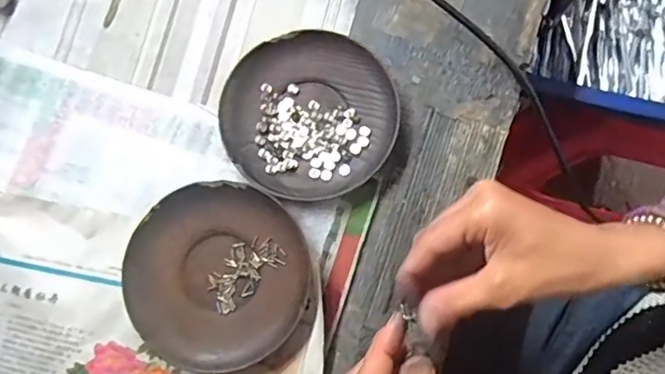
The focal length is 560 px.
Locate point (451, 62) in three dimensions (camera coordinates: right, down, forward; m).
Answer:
(0.084, -0.088, 0.391)

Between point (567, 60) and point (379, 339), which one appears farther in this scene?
point (567, 60)

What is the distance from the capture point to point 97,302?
0.375m

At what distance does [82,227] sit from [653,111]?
1.489ft

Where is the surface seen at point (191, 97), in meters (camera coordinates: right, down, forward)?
(-0.099, -0.063, 0.398)

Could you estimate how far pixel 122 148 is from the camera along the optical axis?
1.293 feet

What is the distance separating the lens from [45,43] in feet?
1.333

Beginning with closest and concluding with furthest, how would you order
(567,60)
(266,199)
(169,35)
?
(266,199) < (169,35) < (567,60)

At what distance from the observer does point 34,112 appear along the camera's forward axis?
15.72 inches

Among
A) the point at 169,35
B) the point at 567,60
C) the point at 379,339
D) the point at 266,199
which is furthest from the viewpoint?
the point at 567,60

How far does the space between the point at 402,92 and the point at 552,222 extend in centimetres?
14.3

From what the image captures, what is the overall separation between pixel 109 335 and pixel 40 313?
46mm

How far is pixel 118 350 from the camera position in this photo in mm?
371

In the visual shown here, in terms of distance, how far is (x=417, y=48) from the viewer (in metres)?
0.396

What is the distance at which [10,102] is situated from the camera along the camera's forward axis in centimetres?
40.1

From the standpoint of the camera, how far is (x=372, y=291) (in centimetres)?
37.7

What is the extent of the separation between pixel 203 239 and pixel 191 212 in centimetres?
2.0

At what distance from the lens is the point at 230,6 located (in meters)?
0.411

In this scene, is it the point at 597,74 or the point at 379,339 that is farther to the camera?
the point at 597,74

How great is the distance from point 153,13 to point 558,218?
307mm

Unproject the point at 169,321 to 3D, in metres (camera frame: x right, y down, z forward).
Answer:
(-0.104, 0.086, 0.366)

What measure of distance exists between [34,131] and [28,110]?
15mm

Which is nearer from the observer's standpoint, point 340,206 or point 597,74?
point 340,206
